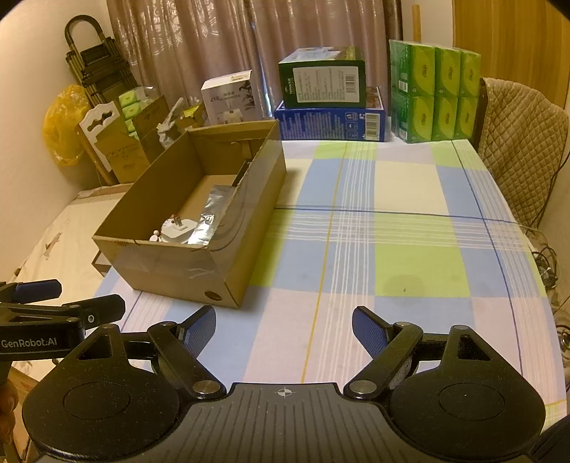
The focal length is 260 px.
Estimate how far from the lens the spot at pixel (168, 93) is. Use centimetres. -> about 153 centimetres
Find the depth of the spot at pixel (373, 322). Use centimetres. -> about 10 centimetres
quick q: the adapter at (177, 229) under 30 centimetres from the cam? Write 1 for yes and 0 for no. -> 0
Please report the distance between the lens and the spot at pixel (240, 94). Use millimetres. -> about 594 millimetres
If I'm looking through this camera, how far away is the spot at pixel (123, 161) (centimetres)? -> about 113 centimetres
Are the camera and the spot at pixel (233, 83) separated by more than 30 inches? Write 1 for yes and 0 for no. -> 0
